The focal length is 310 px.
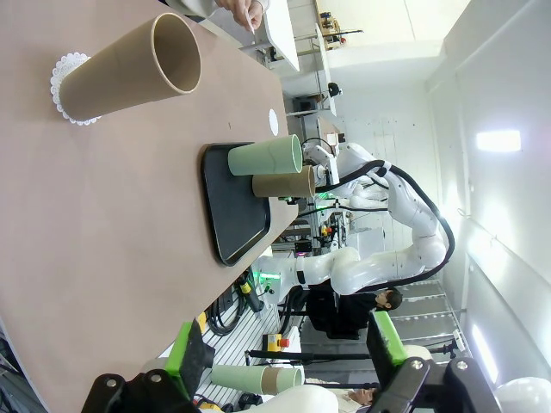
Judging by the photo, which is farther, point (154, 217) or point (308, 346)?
point (308, 346)

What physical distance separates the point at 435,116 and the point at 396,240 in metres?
2.425

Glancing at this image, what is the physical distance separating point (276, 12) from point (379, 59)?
114.19 inches

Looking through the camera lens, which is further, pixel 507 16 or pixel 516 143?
pixel 516 143

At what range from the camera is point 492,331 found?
2.867m

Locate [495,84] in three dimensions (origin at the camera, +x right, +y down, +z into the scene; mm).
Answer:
(2284, -1289, 2442)

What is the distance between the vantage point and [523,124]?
203.7cm

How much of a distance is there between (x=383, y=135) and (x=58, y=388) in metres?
5.915

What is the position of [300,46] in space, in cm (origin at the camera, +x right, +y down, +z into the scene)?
(37.7, -233.4, 401.1)

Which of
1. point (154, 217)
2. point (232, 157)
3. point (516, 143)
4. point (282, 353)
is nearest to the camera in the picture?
point (154, 217)

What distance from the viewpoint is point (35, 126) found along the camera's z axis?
258mm

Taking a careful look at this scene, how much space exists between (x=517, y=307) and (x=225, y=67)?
10.543ft

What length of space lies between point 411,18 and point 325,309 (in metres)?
5.087

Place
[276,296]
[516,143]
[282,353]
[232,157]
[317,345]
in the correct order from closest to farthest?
[232,157], [282,353], [276,296], [516,143], [317,345]

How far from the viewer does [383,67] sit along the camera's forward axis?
12.917 feet

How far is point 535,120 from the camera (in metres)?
1.808

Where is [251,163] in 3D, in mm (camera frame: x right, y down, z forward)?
(-48, -103, 681)

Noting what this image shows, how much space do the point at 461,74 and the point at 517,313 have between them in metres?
3.005

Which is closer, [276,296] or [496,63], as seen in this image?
[276,296]

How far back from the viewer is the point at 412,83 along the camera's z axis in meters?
4.841

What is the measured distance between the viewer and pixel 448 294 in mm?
4836

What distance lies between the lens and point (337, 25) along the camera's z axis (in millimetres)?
4522

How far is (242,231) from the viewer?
29.69 inches
